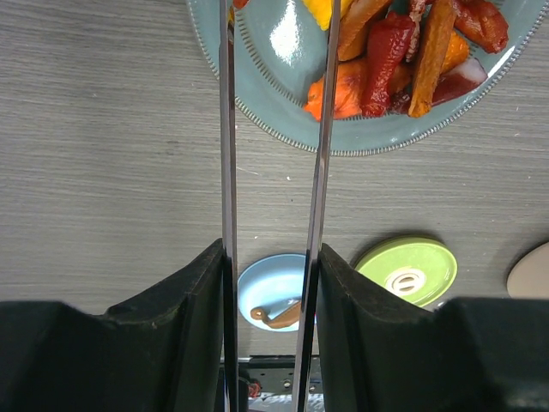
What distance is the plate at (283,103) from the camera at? 234 mm
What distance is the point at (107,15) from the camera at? 209 mm
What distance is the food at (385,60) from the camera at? 190 mm
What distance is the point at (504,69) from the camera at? 227 mm
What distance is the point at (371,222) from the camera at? 329 mm
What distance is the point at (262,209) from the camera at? 309 mm
